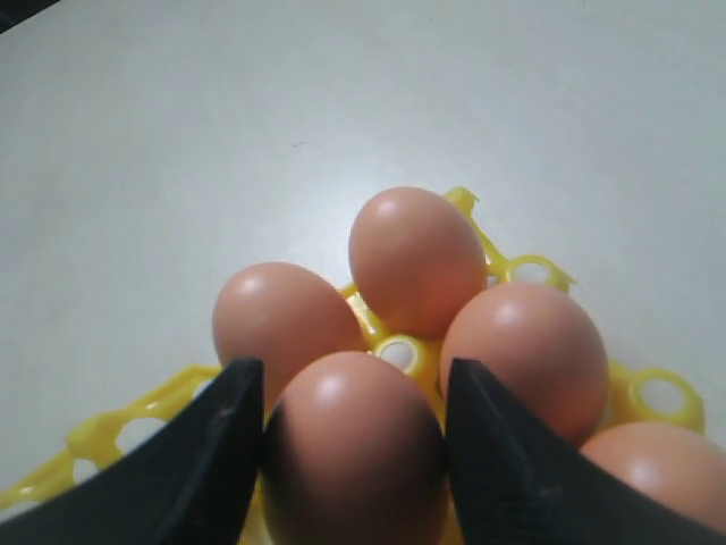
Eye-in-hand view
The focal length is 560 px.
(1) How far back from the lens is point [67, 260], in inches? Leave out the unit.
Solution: 12.4
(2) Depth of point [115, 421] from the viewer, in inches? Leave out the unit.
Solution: 7.4
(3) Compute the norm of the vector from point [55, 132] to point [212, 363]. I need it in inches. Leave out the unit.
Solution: 10.1
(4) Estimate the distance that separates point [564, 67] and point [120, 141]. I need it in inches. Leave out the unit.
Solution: 10.6
